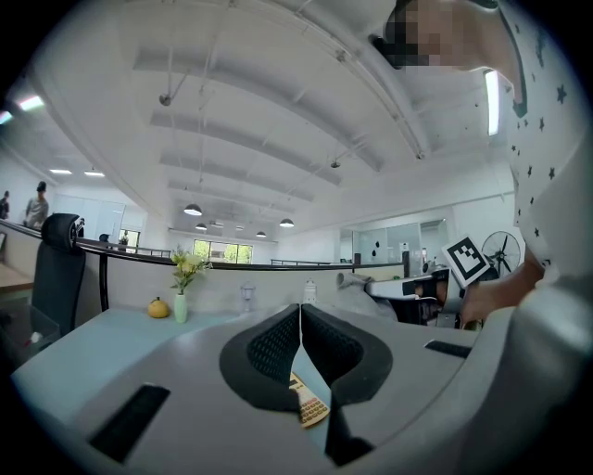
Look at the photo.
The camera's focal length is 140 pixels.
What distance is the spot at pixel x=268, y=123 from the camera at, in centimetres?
about 244.4cm

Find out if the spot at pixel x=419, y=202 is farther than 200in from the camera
no

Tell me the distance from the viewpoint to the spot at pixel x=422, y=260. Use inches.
about 131.9in

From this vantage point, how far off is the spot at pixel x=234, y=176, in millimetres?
about 4011mm

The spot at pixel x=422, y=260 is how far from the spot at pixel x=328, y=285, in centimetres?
about 417.7cm

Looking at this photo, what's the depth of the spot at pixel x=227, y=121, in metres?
about 2.278m

